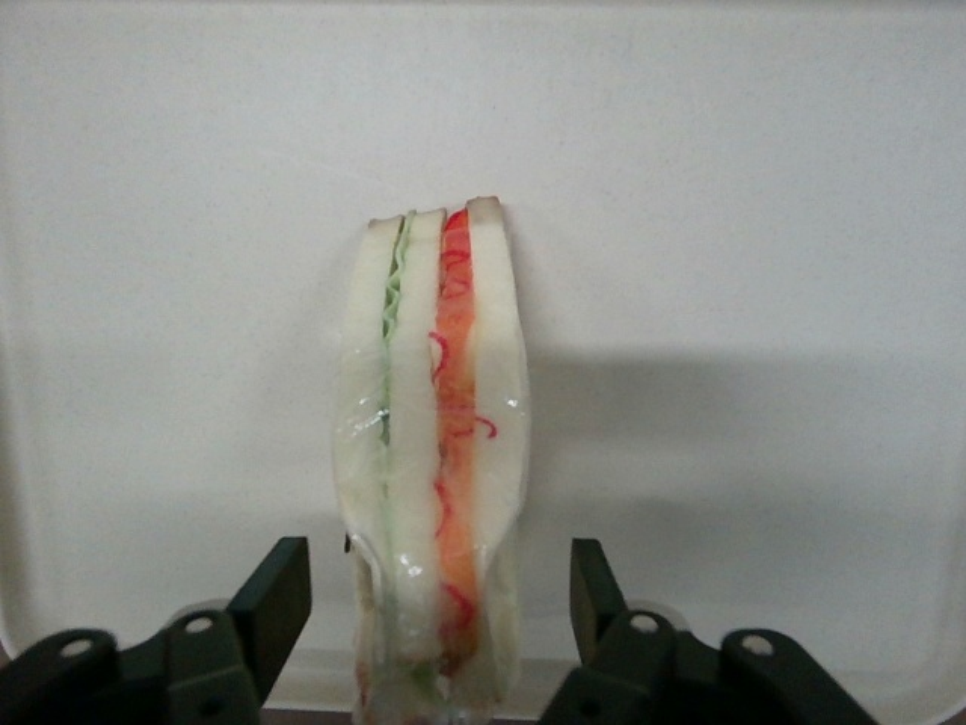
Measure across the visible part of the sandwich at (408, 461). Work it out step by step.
Physical size ≈ 4.7 cm
Endpoints: (334, 461), (524, 461)
Apparent size = 524 − 334 = 190 px
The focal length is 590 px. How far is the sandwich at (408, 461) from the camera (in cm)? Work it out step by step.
Distance from the camera = focal length × physical size / apparent size = 590 × 4.7 / 190 = 14.6 cm
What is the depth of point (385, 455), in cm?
14.2
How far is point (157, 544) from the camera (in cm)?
22.8
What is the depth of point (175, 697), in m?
0.085
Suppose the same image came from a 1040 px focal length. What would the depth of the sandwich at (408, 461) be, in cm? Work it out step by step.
Distance from the camera = focal length × physical size / apparent size = 1040 × 4.7 / 190 = 25.7 cm
